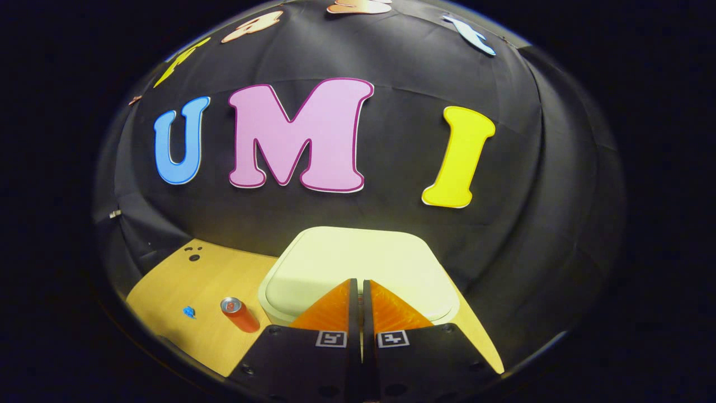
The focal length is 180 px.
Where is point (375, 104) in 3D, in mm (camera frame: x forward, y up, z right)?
(321, 245, 36)

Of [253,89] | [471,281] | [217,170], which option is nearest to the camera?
[253,89]

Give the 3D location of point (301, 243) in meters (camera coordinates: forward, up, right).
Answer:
(0.247, -0.059, -0.082)

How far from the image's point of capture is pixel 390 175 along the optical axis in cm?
40.2

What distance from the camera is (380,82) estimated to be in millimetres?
295

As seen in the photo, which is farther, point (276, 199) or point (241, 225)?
point (241, 225)

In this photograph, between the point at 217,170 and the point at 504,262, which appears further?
the point at 504,262

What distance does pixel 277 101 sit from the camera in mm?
305

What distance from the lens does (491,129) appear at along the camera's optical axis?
32.8 cm

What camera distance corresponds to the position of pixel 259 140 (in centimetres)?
34.8

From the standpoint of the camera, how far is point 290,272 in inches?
7.11

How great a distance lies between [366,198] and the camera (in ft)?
1.42

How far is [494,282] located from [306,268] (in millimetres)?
742

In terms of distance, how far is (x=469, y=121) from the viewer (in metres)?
0.32

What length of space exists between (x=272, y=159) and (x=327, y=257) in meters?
0.30

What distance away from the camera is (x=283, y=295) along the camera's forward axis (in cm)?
14.4

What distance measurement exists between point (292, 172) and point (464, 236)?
0.54 m

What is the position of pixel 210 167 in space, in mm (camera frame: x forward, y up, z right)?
(370, 127, -418)

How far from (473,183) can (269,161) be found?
519 millimetres

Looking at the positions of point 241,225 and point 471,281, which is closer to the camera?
point 241,225

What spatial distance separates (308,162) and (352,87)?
21.3 cm

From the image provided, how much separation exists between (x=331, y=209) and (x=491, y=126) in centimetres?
48.9

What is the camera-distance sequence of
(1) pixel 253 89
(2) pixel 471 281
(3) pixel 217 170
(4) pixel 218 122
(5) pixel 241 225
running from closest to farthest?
1. (1) pixel 253 89
2. (4) pixel 218 122
3. (3) pixel 217 170
4. (5) pixel 241 225
5. (2) pixel 471 281
